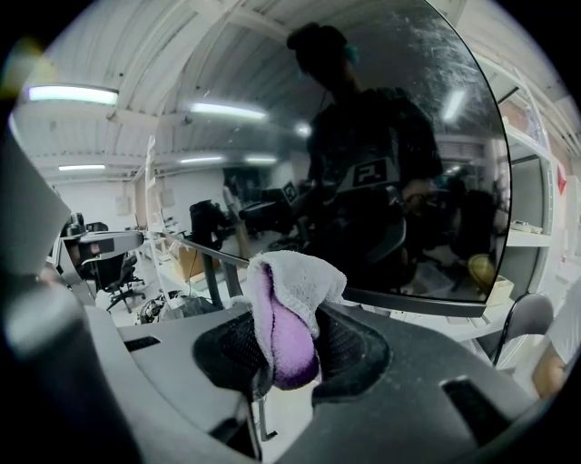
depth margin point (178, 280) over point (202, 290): 6.0 inches
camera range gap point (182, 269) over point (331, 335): 31.5 inches
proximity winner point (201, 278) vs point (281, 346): Point (281, 346)
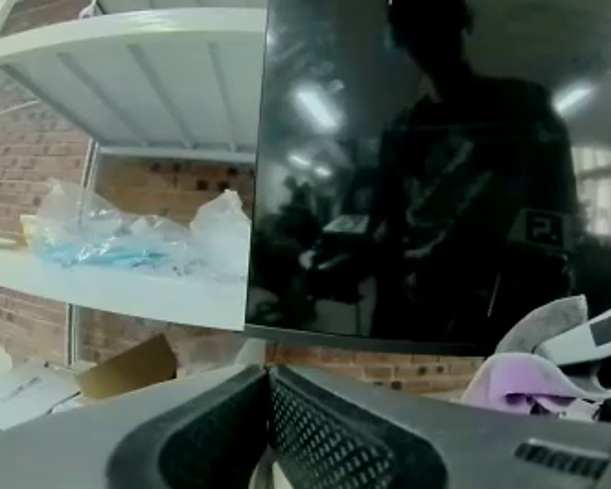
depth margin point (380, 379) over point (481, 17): 31.9 inches
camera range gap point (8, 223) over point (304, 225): 22.1 inches
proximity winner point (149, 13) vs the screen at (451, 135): The screen at (451, 135)
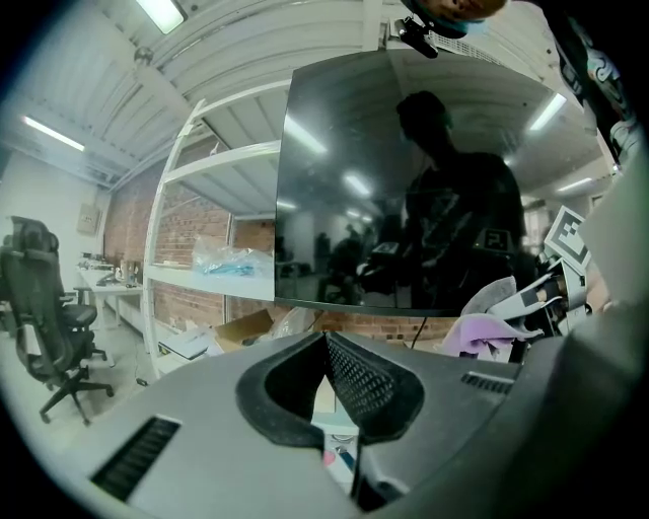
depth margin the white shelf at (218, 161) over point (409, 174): 8.2 inches
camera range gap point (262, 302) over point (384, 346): 39.6 inches
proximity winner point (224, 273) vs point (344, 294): Point (344, 294)
